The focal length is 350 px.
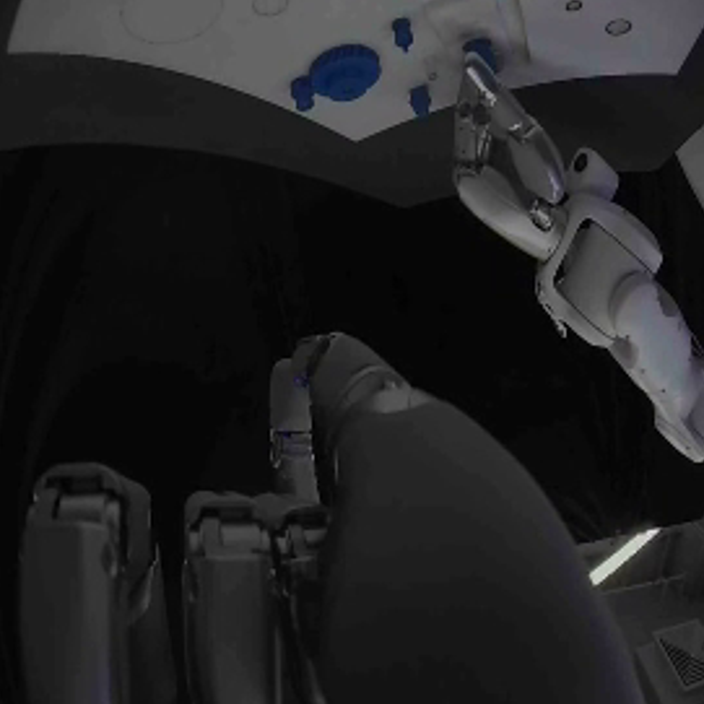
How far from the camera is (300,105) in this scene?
0.30m

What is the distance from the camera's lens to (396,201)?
2.945ft

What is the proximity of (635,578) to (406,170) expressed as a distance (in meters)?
3.22

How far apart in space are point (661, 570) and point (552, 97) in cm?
337.8

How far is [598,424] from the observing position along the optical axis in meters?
1.08

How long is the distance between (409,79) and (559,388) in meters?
1.03

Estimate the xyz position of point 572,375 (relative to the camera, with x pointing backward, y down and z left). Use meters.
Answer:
(-1.056, 0.031, -0.752)

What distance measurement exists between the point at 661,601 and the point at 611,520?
192.8 cm

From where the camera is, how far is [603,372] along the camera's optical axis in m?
1.05

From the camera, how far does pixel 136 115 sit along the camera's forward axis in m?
0.27

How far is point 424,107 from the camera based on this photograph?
34.4 centimetres

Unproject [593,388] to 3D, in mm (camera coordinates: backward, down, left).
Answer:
(-1060, 62, -852)

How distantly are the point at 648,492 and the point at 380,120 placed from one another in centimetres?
153.2

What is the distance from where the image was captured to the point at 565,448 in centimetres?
110.1

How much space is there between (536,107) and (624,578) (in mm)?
3170

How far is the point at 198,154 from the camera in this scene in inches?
15.69

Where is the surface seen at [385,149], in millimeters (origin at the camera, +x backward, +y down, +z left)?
(-533, -260, -51)

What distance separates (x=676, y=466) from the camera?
1.06 meters
